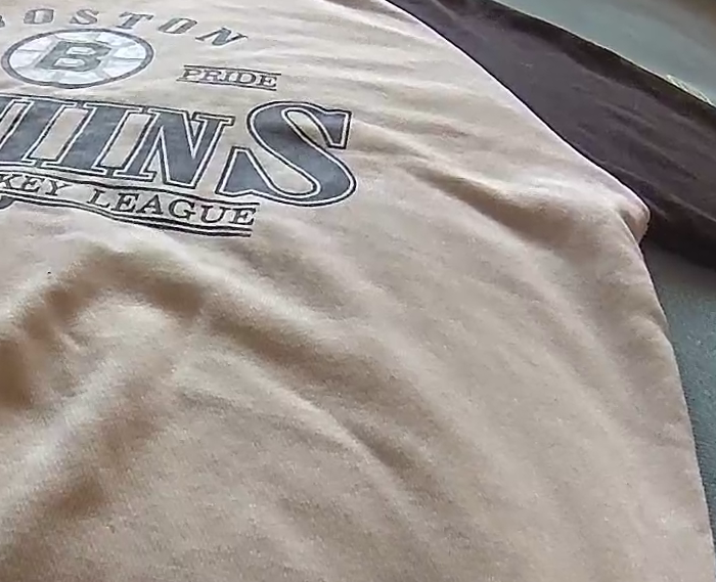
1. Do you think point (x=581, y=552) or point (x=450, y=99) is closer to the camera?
Pretty sure it's point (x=581, y=552).
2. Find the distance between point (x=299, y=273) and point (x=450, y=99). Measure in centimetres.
Just about 13.7 cm.
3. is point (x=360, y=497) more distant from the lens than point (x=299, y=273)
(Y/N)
N
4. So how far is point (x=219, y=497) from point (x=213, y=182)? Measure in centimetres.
Around 11.6 cm, point to point.
